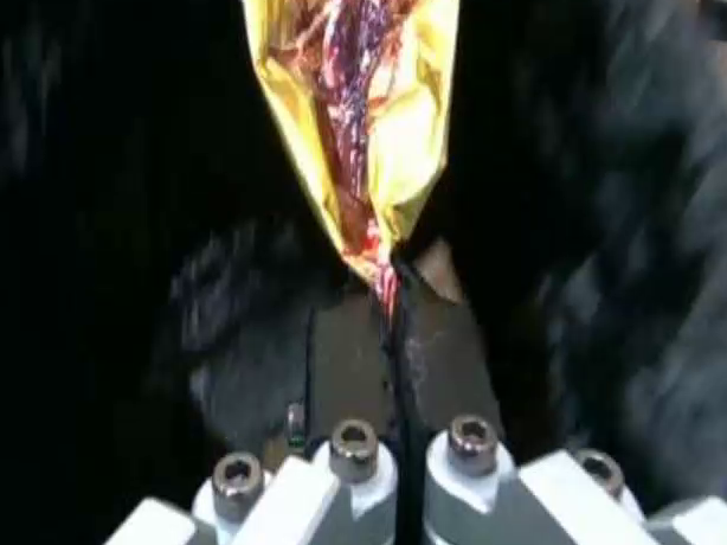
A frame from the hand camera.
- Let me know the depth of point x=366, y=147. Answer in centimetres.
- about 12.6 centimetres
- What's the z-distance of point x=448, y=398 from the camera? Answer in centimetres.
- about 10.4 centimetres
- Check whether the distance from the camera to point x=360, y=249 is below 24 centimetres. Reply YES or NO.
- YES
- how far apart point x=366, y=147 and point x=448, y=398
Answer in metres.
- about 0.046 metres
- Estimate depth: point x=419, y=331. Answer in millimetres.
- about 115 millimetres
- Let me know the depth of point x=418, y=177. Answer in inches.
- about 5.0 inches
